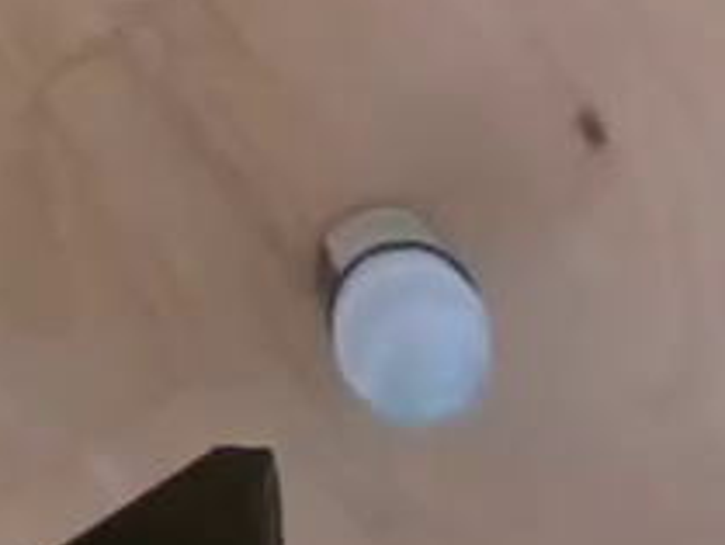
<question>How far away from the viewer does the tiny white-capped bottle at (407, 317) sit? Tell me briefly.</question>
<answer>Roughly 0.118 m.</answer>
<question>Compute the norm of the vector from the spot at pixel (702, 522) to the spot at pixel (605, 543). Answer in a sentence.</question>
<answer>I'd say 0.016 m.</answer>
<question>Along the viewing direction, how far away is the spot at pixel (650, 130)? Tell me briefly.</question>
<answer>Depth: 0.153 m.</answer>
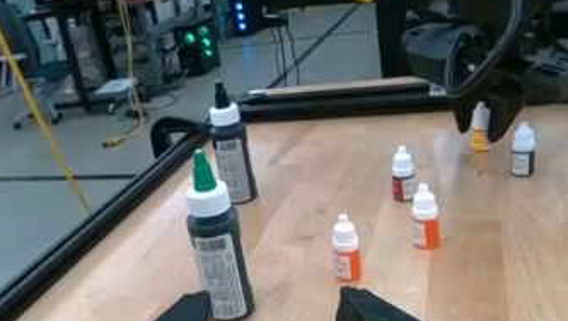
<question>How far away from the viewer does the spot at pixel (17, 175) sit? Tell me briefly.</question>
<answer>Roughly 3.265 m.</answer>
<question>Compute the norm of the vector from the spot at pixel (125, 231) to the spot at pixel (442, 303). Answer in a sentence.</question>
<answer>I'd say 0.305 m.</answer>
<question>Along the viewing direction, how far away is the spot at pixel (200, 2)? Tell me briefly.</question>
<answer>Depth: 4.373 m.</answer>
